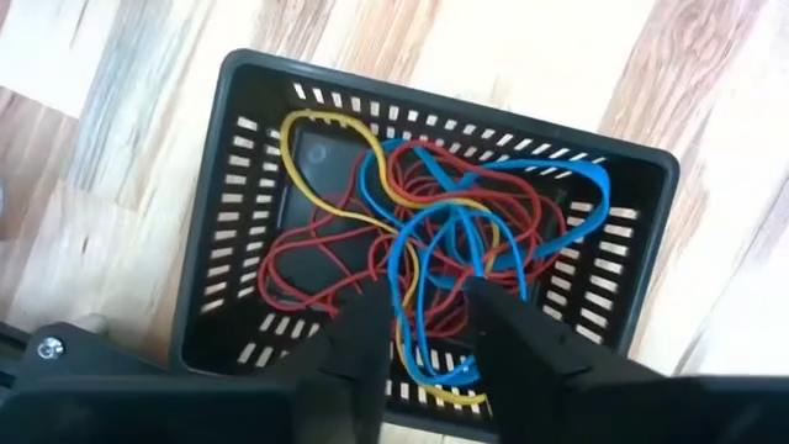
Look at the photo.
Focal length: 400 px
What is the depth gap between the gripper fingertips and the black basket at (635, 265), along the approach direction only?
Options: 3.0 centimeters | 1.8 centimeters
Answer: 3.0 centimeters
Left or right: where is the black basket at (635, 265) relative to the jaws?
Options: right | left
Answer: right
